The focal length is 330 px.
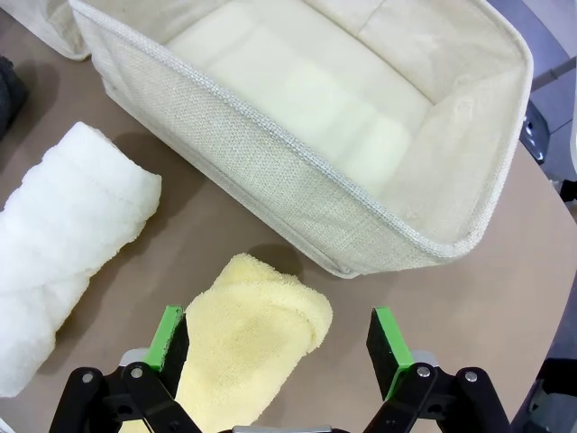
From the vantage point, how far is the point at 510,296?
301 millimetres

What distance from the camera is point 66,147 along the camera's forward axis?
160 mm

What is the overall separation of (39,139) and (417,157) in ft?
1.105

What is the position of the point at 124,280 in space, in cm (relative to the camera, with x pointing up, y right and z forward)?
(-4.4, -12.8, 22.9)

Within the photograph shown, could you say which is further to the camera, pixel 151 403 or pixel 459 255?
pixel 459 255

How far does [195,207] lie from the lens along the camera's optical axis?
0.805ft

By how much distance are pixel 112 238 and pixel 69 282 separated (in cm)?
4.3

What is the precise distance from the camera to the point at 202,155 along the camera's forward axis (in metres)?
0.216

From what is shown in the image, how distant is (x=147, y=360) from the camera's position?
9.6 cm

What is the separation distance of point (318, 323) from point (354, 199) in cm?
9.2

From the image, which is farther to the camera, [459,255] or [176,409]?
[459,255]

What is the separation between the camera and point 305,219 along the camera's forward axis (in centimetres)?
19.2

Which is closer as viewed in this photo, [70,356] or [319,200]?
[319,200]

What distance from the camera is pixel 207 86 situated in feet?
0.429

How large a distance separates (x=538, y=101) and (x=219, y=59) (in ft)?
6.957

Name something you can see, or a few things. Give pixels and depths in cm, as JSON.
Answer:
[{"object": "yellow towel", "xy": [242, 352], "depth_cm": 17.5}, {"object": "white towel", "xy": [64, 244], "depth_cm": 16.2}]

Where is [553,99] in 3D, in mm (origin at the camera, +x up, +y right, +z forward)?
(768, 1632, 1434)

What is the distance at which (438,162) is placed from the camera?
0.228 m
